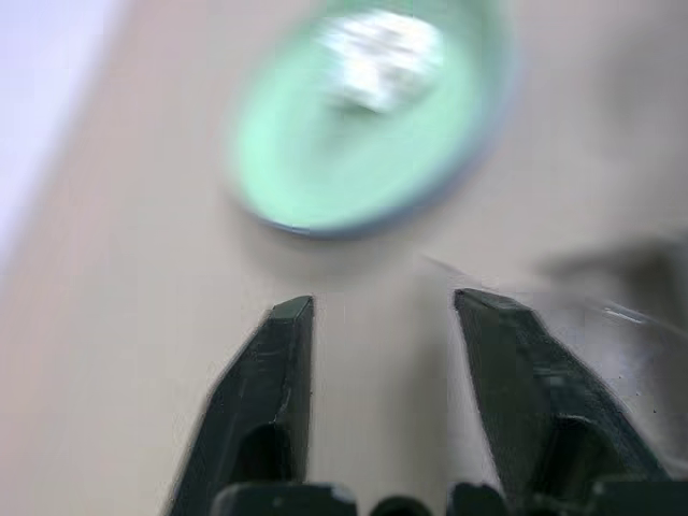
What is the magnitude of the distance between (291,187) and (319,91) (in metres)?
0.072

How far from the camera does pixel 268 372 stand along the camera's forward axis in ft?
0.228

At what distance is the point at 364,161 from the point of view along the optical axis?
24.5 cm

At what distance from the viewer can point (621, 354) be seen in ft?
0.445

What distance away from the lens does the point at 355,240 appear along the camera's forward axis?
232 mm

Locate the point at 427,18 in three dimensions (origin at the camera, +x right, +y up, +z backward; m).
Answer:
(0.050, 0.145, -0.252)

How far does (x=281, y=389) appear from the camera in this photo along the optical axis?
6.6 centimetres

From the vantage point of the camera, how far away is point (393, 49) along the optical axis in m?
0.256

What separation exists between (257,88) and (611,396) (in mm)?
307

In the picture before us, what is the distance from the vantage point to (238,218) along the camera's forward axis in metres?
0.289

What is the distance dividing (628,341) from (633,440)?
0.299 feet

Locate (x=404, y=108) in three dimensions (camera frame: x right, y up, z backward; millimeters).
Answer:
(35, 87, -243)

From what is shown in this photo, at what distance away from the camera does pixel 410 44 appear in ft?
0.825

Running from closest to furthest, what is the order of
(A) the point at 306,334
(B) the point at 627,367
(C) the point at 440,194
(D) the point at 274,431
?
(D) the point at 274,431 → (A) the point at 306,334 → (B) the point at 627,367 → (C) the point at 440,194

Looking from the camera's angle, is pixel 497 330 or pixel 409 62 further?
pixel 409 62

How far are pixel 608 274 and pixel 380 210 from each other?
111 mm

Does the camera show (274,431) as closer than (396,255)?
Yes

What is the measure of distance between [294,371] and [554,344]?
0.046m

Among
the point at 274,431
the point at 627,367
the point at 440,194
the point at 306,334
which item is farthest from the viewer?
the point at 440,194

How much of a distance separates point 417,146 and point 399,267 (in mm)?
69

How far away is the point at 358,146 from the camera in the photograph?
9.84 inches

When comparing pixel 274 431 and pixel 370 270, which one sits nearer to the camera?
pixel 274 431

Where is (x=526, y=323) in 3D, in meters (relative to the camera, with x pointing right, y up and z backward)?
(0.034, -0.012, -0.079)
